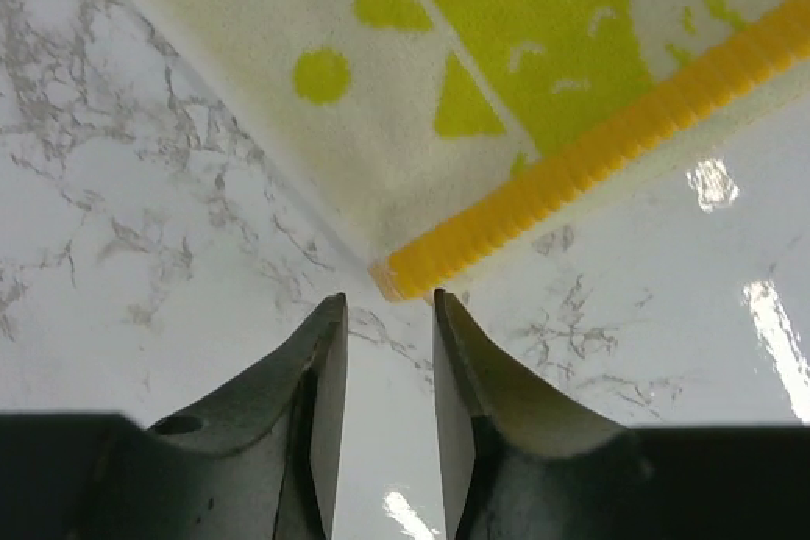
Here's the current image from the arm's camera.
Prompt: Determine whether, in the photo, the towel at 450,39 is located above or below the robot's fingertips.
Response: above

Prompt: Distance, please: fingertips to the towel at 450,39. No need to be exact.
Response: 7 cm

